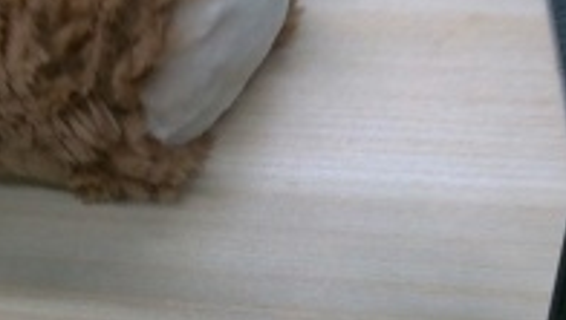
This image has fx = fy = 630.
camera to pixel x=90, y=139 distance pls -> About 0.114 m.
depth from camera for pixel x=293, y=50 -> Looks like 0.170 m.
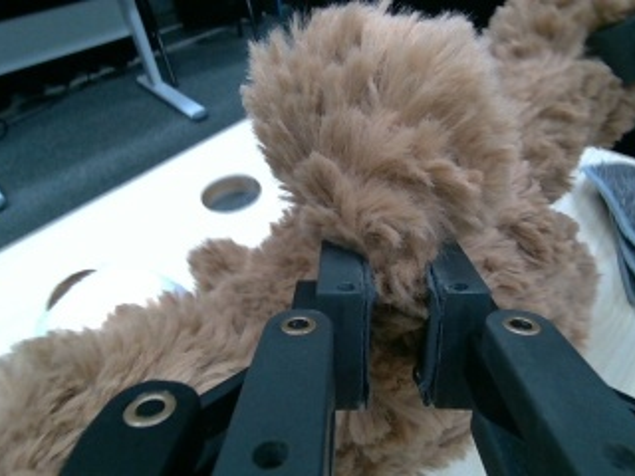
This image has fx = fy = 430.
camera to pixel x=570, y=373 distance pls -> About 0.059 m.
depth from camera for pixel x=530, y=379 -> Looks like 0.059 m.
